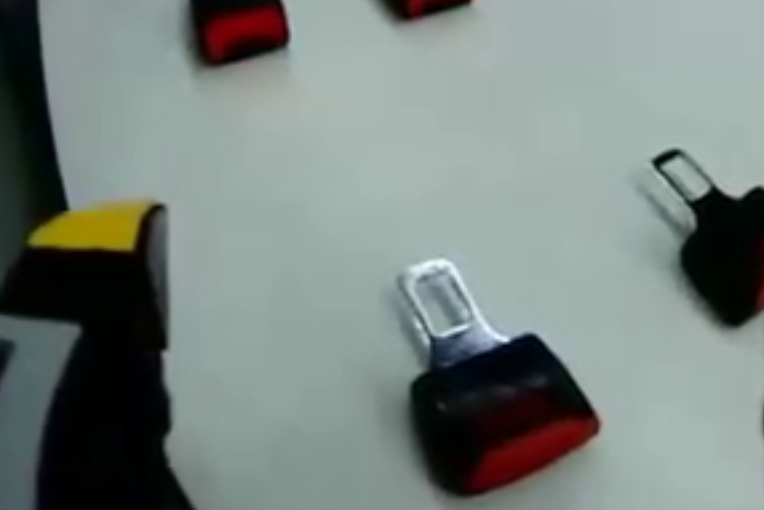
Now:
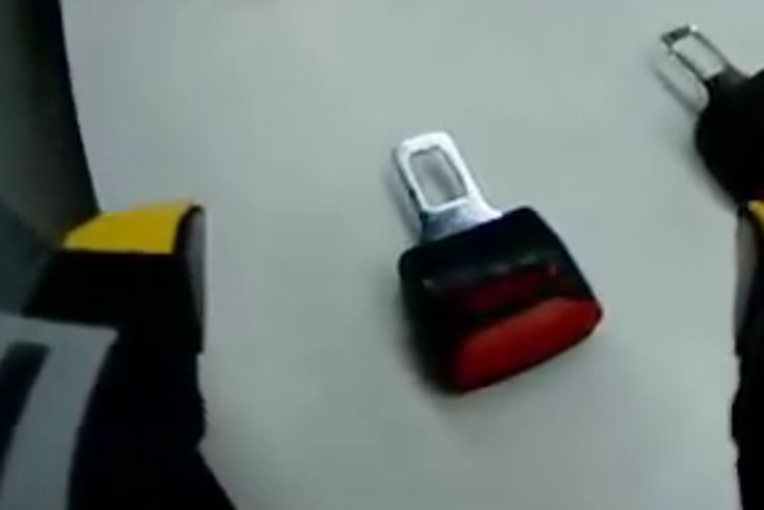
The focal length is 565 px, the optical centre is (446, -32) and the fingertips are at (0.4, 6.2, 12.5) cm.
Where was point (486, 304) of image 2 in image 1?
[496, 423]
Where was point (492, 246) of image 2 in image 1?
[500, 370]
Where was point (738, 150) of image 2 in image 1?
[722, 272]
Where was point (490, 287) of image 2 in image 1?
[500, 407]
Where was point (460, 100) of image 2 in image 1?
[456, 218]
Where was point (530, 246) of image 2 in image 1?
[536, 370]
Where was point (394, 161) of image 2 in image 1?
[400, 287]
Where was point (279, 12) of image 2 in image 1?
[272, 119]
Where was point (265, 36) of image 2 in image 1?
[260, 145]
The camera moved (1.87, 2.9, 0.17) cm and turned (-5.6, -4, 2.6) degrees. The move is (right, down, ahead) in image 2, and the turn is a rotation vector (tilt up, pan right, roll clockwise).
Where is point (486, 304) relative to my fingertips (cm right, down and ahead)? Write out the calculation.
Same point in image 1: (496, 423)
Lens distortion: too large to triangulate
Depth by eye: about 13.2 cm
Right of the camera: about 1.0 cm
Down from the camera: about 9.0 cm
Offset = (right, down, depth) - fingertips = (1.0, 9.0, 13.2) - (0.4, 6.2, 12.5) = (0.6, 2.8, 0.7) cm
Between the fingers? no
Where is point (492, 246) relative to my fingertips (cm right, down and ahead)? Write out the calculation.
Same point in image 1: (500, 370)
Lens distortion: too large to triangulate
Depth by eye: about 14.7 cm
Right of the camera: about 1.3 cm
Down from the camera: about 8.0 cm
Offset = (right, down, depth) - fingertips = (1.3, 8.0, 14.7) - (0.4, 6.2, 12.5) = (0.9, 1.8, 2.2) cm
Between the fingers? no
